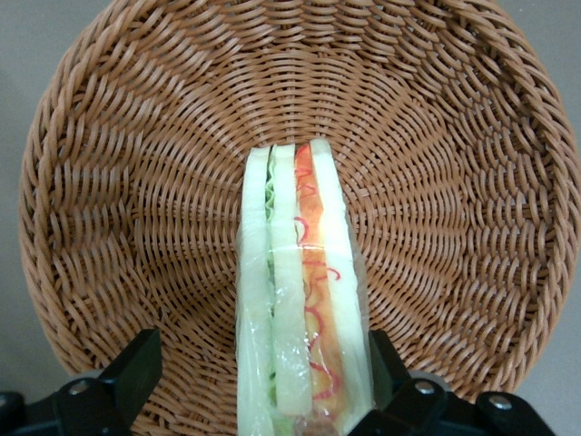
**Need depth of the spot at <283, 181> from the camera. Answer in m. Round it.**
0.18 metres

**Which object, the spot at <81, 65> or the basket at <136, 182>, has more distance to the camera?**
the basket at <136, 182>

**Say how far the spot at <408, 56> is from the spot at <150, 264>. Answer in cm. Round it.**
20 centimetres

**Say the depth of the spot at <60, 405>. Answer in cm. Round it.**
10 centimetres

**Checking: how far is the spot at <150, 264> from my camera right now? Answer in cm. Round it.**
22 centimetres

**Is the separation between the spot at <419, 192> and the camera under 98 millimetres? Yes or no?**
no

